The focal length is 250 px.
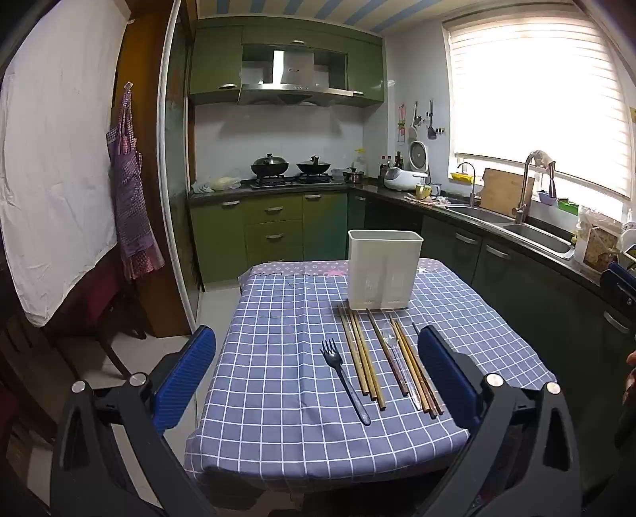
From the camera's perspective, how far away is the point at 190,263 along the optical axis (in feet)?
5.207

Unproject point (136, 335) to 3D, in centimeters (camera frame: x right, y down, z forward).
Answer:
(-126.0, 53.0, 132.2)

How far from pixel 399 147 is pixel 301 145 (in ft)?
3.113

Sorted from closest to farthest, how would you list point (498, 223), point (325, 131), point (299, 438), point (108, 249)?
point (299, 438) → point (108, 249) → point (498, 223) → point (325, 131)

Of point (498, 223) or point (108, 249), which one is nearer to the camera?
point (108, 249)

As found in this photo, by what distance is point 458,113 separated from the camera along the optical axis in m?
1.344

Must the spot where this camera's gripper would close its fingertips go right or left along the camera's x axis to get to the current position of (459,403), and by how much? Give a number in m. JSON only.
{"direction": "right", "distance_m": 0.050}

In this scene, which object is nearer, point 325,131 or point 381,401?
point 381,401

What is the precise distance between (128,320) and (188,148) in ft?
4.669

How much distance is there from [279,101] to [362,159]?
1062 mm

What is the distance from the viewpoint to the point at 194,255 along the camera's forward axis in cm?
179.6

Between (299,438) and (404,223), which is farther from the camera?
(404,223)

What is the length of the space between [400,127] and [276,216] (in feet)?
4.610

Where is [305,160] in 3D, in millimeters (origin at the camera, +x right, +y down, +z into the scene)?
(-102, -994, 2305)

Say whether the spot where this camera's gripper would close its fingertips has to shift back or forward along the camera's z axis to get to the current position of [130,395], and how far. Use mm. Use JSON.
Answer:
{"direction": "back", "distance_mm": 77}

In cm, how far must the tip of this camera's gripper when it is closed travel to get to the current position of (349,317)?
36.8

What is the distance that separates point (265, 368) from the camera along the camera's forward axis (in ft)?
1.172

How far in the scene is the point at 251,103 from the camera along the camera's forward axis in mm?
1892

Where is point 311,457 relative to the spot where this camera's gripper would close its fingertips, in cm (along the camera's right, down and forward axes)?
(-0.5, 19.6, 8.7)

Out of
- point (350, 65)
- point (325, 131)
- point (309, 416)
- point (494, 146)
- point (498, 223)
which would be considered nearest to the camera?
point (309, 416)

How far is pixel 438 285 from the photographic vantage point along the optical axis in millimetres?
592

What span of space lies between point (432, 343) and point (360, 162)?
260.7 centimetres

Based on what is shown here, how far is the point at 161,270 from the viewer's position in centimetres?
119.9

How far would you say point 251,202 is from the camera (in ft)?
5.761

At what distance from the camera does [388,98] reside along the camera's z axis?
1.888 metres

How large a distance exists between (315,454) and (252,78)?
101.63 inches

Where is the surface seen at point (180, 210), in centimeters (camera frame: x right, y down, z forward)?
(-90.4, -33.4, 143.9)
